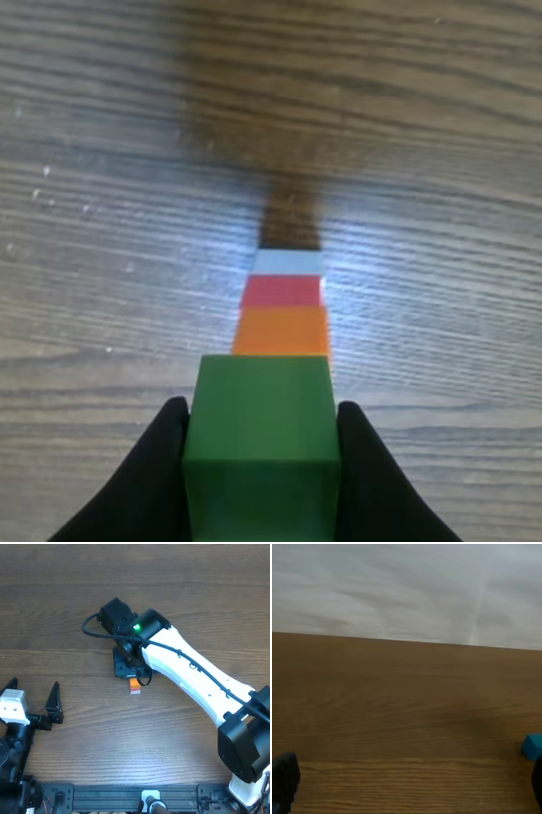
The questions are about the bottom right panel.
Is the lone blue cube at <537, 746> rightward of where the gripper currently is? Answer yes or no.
yes
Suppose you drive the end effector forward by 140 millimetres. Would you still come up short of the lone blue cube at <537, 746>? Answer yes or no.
yes
